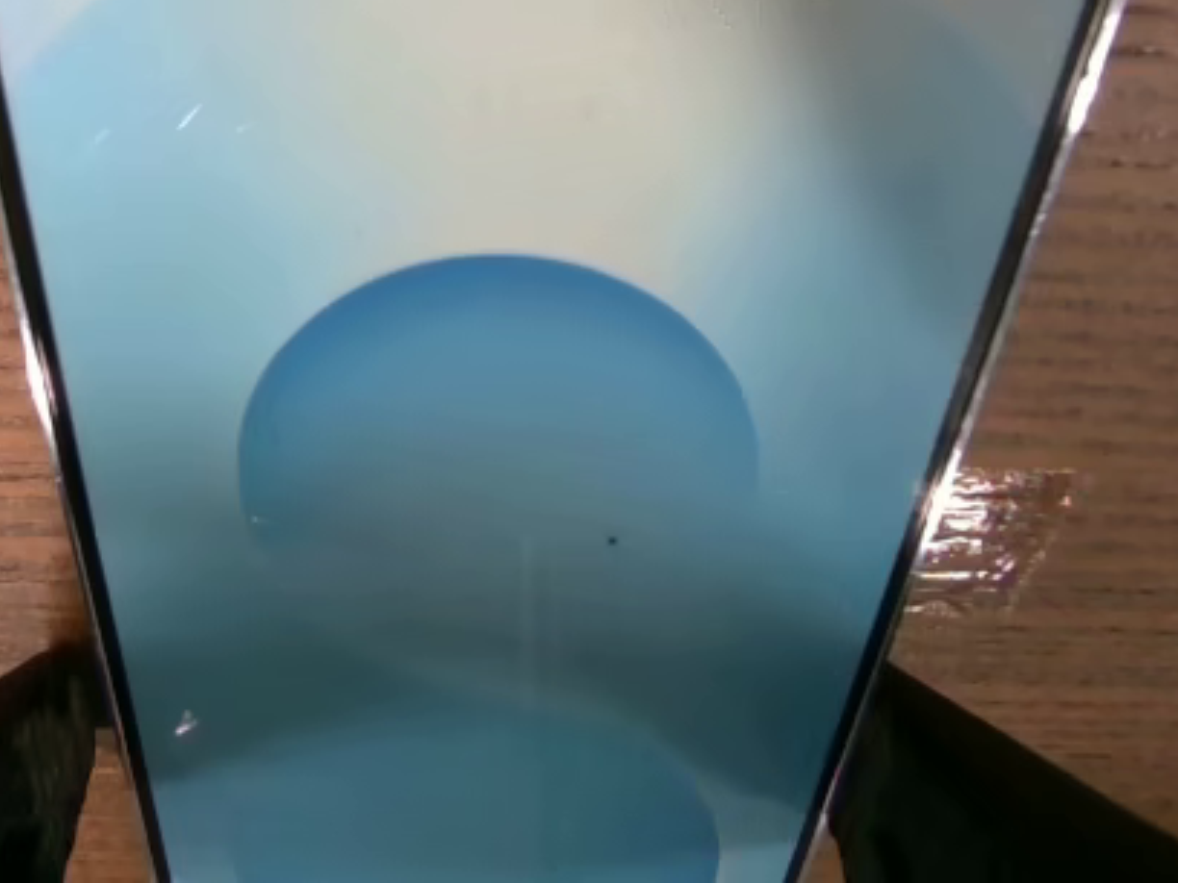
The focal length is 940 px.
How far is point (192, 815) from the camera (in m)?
0.091
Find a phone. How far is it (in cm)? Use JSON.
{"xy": [526, 151], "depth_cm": 6.1}
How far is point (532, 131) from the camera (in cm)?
6.1
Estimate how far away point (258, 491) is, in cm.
7.3
